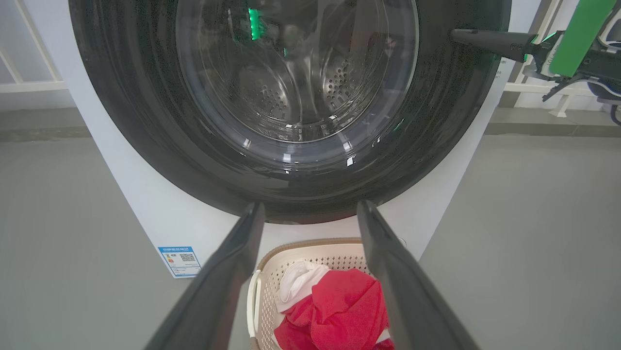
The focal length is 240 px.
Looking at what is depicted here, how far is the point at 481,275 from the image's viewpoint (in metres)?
0.600

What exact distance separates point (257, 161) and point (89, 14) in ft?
0.812

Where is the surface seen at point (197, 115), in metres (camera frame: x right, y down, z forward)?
(-0.161, -0.100, 0.325)

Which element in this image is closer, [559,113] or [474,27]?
[474,27]

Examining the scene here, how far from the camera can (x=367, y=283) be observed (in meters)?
0.449

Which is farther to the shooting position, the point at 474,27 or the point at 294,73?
the point at 294,73

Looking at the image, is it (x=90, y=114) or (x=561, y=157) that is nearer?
(x=90, y=114)

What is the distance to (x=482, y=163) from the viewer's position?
3.453 ft

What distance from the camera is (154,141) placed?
0.306 metres

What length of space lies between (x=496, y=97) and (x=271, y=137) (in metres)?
0.348

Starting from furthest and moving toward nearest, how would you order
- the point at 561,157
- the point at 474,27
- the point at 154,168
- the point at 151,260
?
the point at 561,157 > the point at 151,260 > the point at 154,168 > the point at 474,27

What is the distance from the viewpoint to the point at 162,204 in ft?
1.339

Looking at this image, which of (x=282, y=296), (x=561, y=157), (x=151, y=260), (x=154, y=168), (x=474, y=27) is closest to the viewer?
(x=474, y=27)

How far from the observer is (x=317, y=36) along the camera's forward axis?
0.307 meters

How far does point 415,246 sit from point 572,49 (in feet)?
1.498

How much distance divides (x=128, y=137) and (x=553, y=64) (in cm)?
46.0

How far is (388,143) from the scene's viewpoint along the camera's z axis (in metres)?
0.359

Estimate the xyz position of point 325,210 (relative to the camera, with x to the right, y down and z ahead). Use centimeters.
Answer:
(2.2, 3.9, 40.0)

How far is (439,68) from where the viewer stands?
11.41 inches

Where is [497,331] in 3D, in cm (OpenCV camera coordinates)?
(39.7, 30.9, 49.1)

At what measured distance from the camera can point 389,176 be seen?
374mm

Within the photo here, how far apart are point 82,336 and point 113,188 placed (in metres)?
0.528

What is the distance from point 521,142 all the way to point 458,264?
3.439 feet
